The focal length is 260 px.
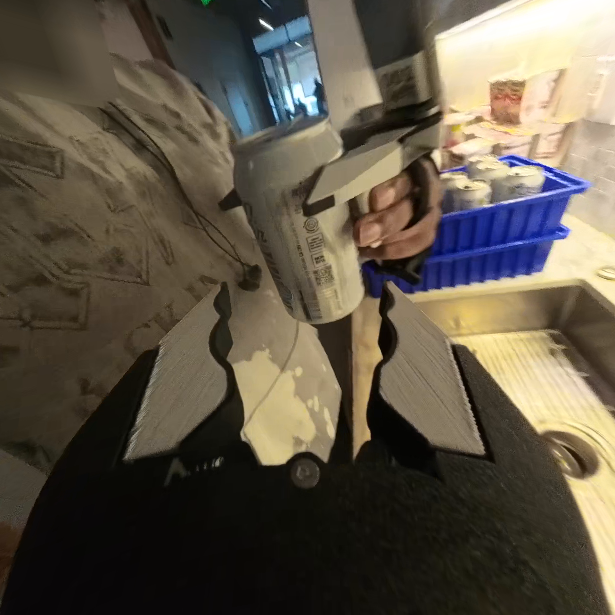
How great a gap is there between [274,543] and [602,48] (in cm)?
103.8

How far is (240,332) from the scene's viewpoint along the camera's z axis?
260 mm

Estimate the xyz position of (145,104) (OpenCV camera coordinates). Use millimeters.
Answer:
(-152, -190, 241)

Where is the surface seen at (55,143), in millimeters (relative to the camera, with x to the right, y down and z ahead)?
(-173, -112, 177)

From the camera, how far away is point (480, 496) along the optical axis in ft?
0.170

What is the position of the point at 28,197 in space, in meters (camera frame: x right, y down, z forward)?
(-0.173, -0.068, 0.160)

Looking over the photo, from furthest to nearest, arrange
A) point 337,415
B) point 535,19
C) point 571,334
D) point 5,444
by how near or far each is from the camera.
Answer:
point 535,19 → point 571,334 → point 337,415 → point 5,444

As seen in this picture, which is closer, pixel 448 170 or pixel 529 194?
pixel 529 194

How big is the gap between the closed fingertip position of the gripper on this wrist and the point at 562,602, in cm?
13.4

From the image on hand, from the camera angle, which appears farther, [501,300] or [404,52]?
[501,300]

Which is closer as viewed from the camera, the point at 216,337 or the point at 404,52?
the point at 216,337

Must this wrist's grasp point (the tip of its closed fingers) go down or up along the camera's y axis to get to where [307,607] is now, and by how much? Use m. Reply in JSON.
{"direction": "down", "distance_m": 0.057}

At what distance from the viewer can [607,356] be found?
20.58 inches

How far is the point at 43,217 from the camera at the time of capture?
163 millimetres

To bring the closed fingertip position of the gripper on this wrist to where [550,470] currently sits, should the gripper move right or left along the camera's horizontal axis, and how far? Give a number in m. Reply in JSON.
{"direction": "right", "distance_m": 0.053}

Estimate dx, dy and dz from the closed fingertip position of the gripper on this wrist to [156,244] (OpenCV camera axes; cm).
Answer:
(-12.6, -3.8, 6.2)

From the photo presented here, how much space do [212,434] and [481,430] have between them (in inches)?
2.64

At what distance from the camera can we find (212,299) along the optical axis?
0.377 ft

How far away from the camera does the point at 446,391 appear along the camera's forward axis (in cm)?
7.3

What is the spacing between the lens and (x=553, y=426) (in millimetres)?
514

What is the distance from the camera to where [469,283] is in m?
0.618

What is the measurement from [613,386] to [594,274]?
9.07 inches

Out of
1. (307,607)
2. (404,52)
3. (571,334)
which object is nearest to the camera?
(307,607)

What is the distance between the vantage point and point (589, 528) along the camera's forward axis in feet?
1.319

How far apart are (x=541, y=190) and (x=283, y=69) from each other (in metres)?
5.853

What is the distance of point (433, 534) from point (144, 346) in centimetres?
20.5

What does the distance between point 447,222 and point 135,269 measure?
1.804 feet
